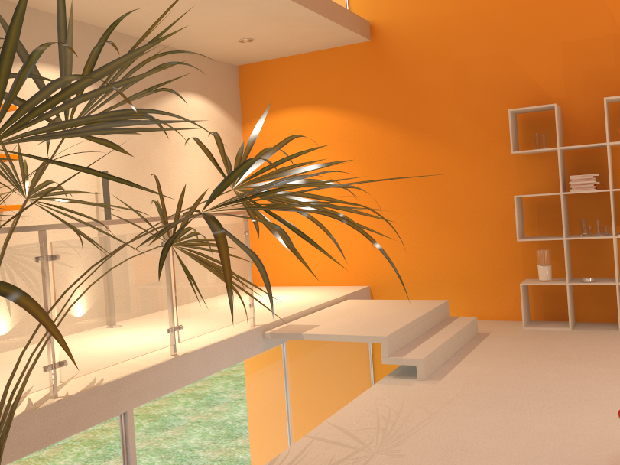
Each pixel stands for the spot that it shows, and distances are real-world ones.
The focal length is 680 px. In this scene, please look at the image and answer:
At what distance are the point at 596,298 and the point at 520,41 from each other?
2508 millimetres

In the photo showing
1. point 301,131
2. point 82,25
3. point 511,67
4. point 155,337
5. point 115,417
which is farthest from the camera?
point 301,131

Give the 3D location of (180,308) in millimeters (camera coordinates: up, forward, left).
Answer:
(-496, 4412, 848)

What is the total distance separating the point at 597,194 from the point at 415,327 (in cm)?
228

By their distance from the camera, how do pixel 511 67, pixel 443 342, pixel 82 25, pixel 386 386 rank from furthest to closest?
pixel 511 67, pixel 82 25, pixel 443 342, pixel 386 386

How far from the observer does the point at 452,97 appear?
22.3ft

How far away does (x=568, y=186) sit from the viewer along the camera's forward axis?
6.39m

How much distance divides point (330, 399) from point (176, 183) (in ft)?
8.48

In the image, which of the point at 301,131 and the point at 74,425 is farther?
the point at 301,131

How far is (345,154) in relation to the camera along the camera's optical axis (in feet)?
24.1

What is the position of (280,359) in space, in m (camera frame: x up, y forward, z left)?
(-1.04, 5.61, 0.24)

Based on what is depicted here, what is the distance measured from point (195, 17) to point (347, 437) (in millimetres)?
3820

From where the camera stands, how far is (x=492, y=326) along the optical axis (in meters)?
6.46

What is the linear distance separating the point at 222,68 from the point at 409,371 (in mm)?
4210

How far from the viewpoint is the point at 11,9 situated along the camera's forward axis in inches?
197

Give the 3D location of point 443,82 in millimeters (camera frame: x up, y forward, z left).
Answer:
(1513, 6831, -1345)

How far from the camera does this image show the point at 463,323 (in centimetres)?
594

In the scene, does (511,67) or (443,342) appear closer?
(443,342)

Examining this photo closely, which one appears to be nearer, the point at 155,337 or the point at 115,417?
the point at 115,417

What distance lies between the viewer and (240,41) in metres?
6.73

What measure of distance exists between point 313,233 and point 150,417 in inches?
149

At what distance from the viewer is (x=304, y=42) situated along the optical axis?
700cm

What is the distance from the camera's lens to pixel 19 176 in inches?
198
